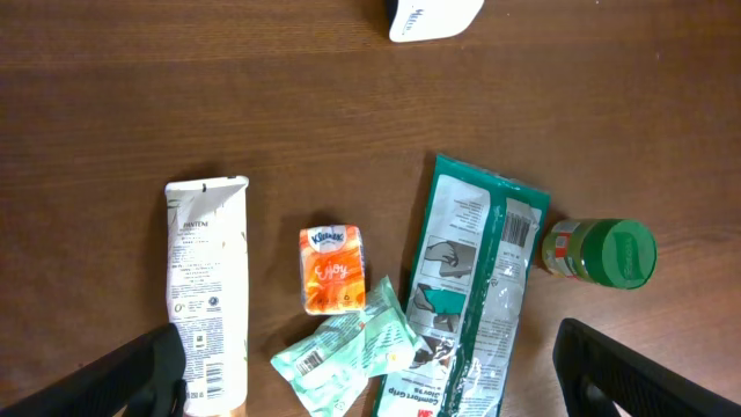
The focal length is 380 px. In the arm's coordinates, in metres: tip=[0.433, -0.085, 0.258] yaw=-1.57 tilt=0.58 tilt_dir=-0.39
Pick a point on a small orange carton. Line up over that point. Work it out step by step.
Small orange carton: at (332, 266)
Where the gripper would land: (302, 266)
Gap right in the image ~ 0.026 m
Gap up in the image ~ 0.001 m
Image right, in the arm's axes = (cos(yaw), sin(yaw)) = (cos(-1.57), sin(-1.57)) = (0.001, -1.000)
Image up, in the arm's axes = (-sin(yaw), cos(yaw)) = (1.000, 0.001)
Move = gap right * image right + gap up * image up = 0.026 * (0.001, -1.000) + 0.001 * (1.000, 0.001) = (0.001, -0.026) m
Goal = tip + move = (0.433, -0.085) + (0.001, -0.026) = (0.434, -0.111) m
Length of the move = sqrt(0.001**2 + (-0.026)**2) = 0.026 m
Already lined up (within 0.02 m)? 0.026 >= 0.02, so no
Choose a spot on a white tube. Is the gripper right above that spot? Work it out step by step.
White tube: at (206, 202)
Where the gripper would land: (302, 266)
Gap right in the image ~ -0.080 m
Gap up in the image ~ 0.054 m
Image right, in the arm's axes = (cos(yaw), sin(yaw)) = (cos(-1.57), sin(-1.57)) = (0.001, -1.000)
Image up, in the arm's axes = (-sin(yaw), cos(yaw)) = (1.000, 0.001)
Move = gap right * image right + gap up * image up = -0.080 * (0.001, -1.000) + 0.054 * (1.000, 0.001) = (0.054, 0.080) m
Goal = tip + move = (0.433, -0.085) + (0.054, 0.080) = (0.487, -0.005) m
Length of the move = sqrt(0.054**2 + 0.080**2) = 0.097 m
Lined up (within 0.02 m)? 0.097 >= 0.02, so no
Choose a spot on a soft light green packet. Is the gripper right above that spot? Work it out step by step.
Soft light green packet: at (361, 346)
Where the gripper would land: (302, 266)
Gap right in the image ~ 0.053 m
Gap up in the image ~ -0.070 m
Image right, in the arm's axes = (cos(yaw), sin(yaw)) = (cos(-1.57), sin(-1.57)) = (0.001, -1.000)
Image up, in the arm's axes = (-sin(yaw), cos(yaw)) = (1.000, 0.001)
Move = gap right * image right + gap up * image up = 0.053 * (0.001, -1.000) + (-0.070) * (1.000, 0.001) = (-0.070, -0.053) m
Goal = tip + move = (0.433, -0.085) + (-0.070, -0.053) = (0.363, -0.138) m
Length of the move = sqrt((-0.070)**2 + (-0.053)**2) = 0.088 m
Lined up (within 0.02 m)? 0.088 >= 0.02, so no
